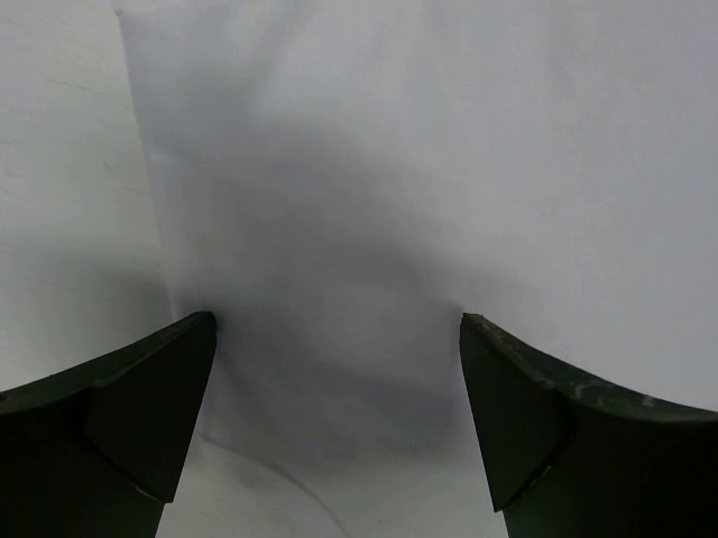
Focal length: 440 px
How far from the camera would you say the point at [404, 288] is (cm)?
Approximately 15.2 centimeters

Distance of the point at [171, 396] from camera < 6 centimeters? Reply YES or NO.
NO

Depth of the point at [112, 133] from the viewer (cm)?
Approximately 13.4 centimeters

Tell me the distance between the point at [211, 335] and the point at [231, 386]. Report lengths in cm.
Approximately 2.4 centimeters

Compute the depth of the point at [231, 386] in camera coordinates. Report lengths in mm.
Approximately 159 millimeters

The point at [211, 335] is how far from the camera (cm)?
Approximately 14.7 centimeters

